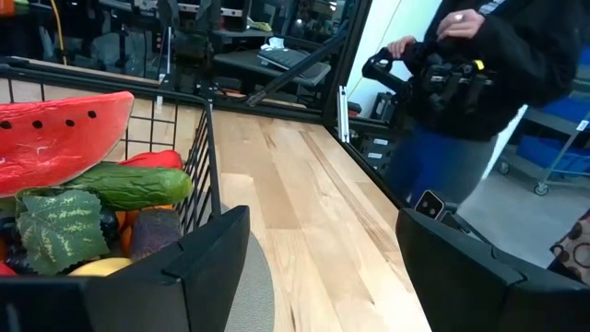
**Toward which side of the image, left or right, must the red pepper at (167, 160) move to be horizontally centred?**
right

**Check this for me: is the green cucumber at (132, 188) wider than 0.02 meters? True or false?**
True

